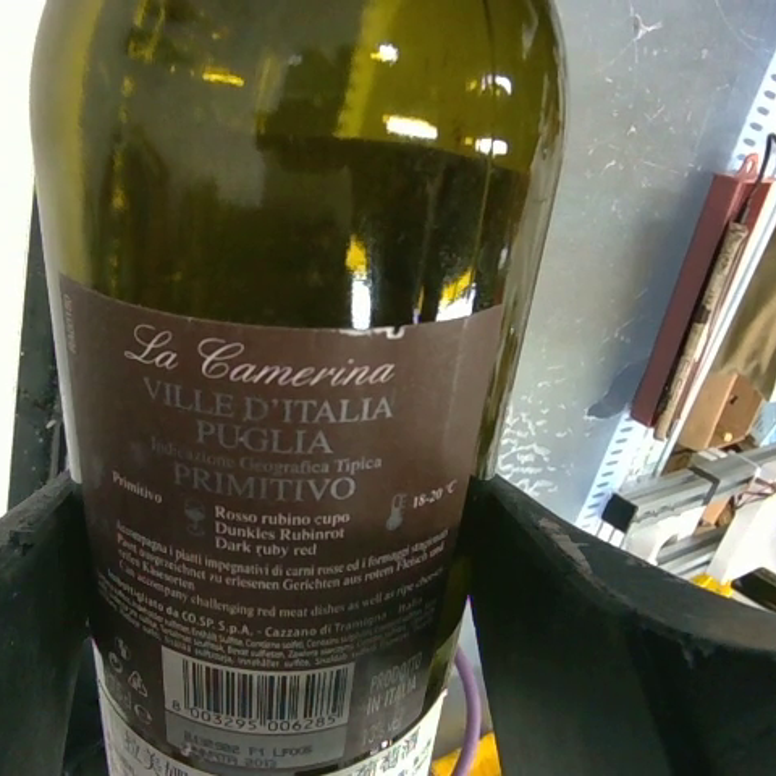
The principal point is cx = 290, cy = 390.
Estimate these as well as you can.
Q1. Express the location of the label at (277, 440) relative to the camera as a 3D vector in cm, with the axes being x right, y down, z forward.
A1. (-0.2, 0.6, 8.7)

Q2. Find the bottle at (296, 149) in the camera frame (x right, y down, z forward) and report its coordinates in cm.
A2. (0.1, -2.6, 7.6)

